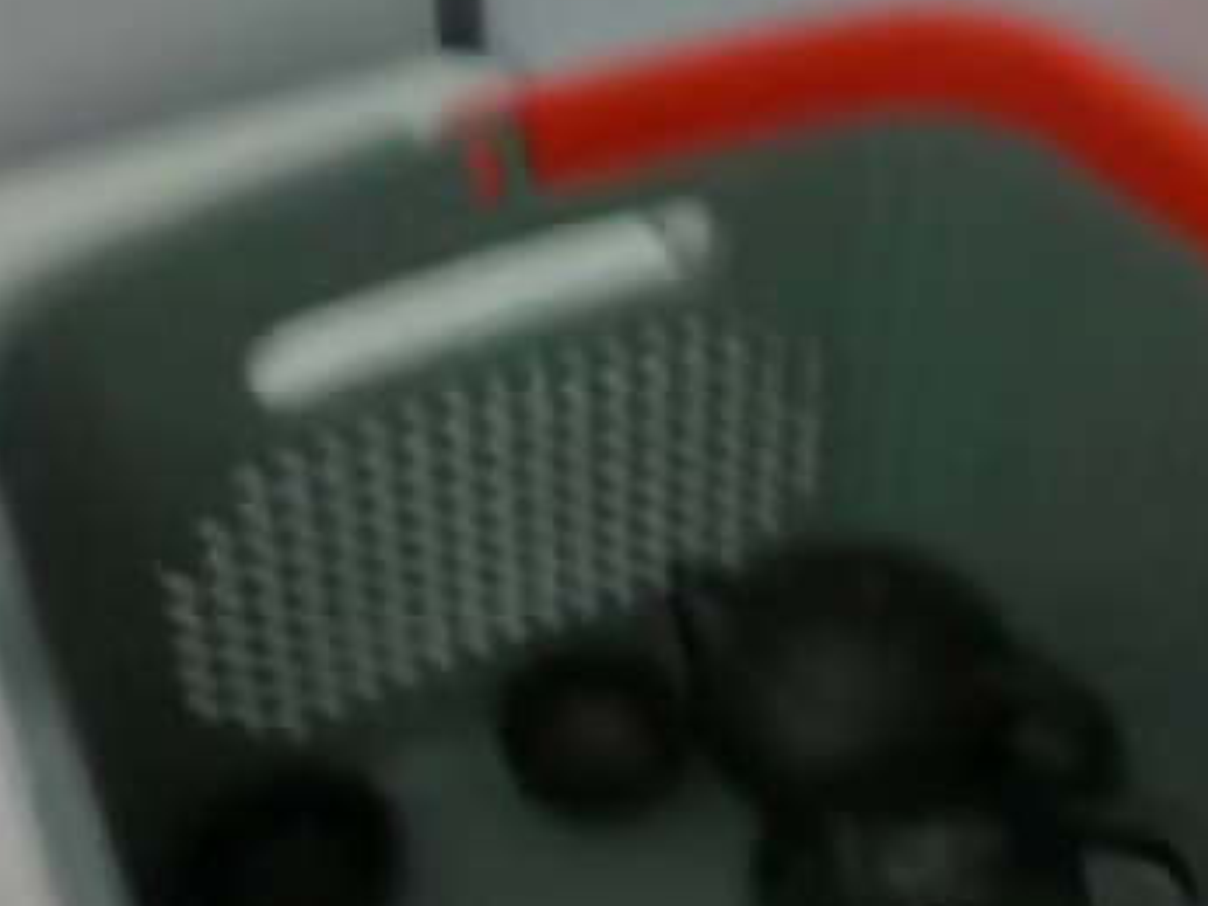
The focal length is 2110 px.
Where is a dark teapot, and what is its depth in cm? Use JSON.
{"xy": [859, 676], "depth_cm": 51.0}
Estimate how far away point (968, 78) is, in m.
0.475
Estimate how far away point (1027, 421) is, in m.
0.513
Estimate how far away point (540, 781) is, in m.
0.527
